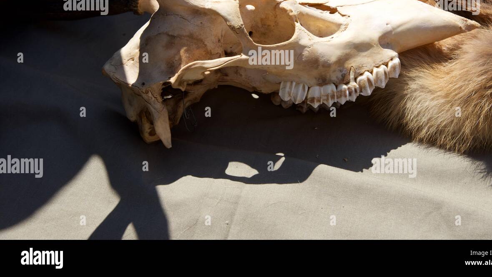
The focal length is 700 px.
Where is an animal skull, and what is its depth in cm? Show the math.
Position in the image: (269, 49)
Opposite edges: (106, 74), (475, 22)
Size in pixels = sqrt((475 - 106)**2 + (74 - 22)**2) = 373 px
Real size ~ 37.0 cm
Depth = focal length * real size / size in pixels = 700 * 37.0 / 373 = 69.4 cm
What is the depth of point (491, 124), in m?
0.696
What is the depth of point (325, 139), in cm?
72.6
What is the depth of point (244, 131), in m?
0.743
